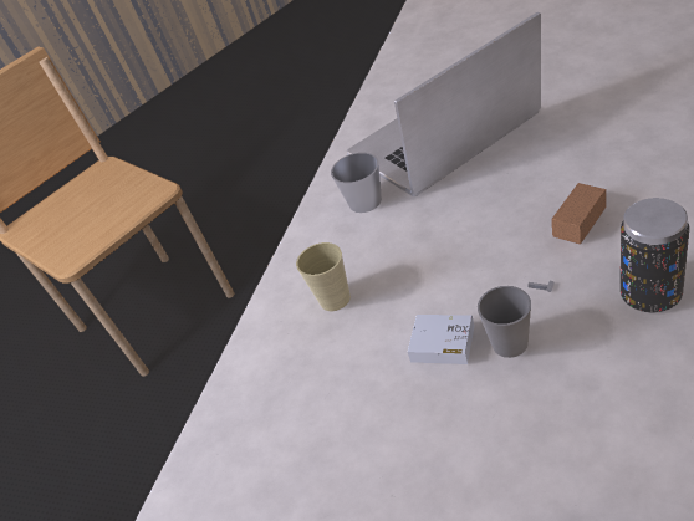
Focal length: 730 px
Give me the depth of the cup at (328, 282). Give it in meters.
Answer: 1.13 m
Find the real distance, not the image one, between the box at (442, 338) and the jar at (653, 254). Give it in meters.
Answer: 0.32 m
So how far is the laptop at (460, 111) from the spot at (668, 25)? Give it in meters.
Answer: 0.60 m
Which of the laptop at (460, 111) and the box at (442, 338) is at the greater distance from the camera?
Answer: the laptop
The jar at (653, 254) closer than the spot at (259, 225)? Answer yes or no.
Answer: yes
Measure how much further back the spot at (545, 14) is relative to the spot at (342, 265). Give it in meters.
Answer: 0.57 m
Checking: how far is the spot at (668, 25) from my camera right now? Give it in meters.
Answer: 1.55 m
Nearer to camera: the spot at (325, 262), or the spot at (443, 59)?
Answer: the spot at (325, 262)
